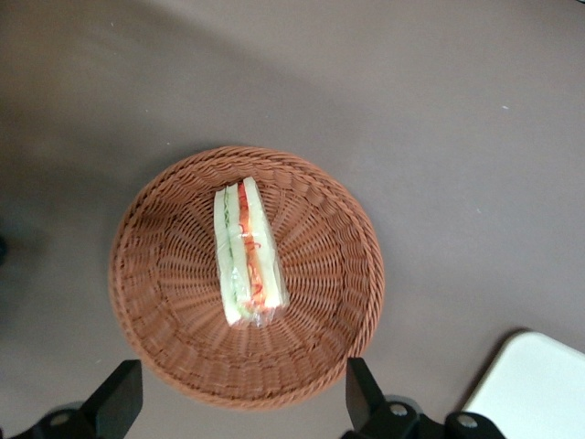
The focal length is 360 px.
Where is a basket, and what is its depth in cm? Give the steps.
Position in the image: (156, 303)
Opposite edges: (109, 278), (384, 278)
Size in pixels = 384 - 109 = 275 px
Real size: about 29.1 cm
Distance from the camera = focal length * real size / size in pixels = 360 * 29.1 / 275 = 38.1 cm
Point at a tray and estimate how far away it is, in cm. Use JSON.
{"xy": [539, 385], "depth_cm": 45.5}
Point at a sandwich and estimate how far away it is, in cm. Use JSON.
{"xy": [248, 257], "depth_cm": 31.8}
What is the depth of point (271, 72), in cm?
39.1
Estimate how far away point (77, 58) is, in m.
0.387
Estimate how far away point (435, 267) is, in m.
0.430
